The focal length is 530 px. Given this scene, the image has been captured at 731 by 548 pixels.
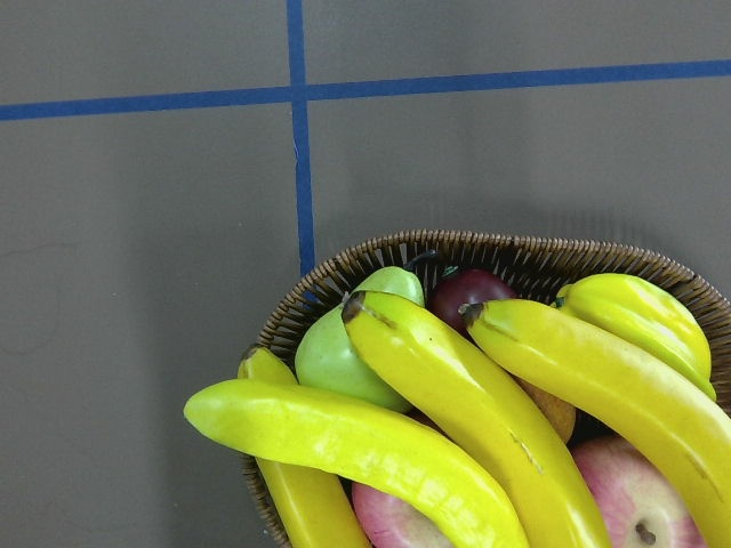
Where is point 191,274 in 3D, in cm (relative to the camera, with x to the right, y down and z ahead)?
(-11.7, 0.2, 35.4)

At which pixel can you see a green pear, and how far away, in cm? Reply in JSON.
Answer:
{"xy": [337, 360], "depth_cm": 27.6}

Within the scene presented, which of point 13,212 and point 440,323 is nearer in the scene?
point 440,323

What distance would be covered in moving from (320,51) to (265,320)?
181 mm

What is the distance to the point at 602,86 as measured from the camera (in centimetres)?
34.1

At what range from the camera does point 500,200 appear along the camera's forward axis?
346 millimetres

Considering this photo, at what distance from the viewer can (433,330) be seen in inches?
9.77

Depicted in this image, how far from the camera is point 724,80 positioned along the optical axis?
339 millimetres

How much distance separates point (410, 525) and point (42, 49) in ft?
1.234

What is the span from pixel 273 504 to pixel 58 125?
0.283 m

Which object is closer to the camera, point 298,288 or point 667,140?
point 298,288

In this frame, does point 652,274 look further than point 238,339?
No

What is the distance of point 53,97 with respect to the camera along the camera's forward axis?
13.80 inches

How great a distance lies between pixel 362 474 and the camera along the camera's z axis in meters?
0.244

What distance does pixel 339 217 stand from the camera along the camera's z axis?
350 millimetres

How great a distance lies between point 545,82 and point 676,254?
14.1 centimetres

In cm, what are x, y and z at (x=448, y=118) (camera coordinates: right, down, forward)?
(5.4, -10.1, 34.5)

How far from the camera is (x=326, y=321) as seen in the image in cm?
29.2
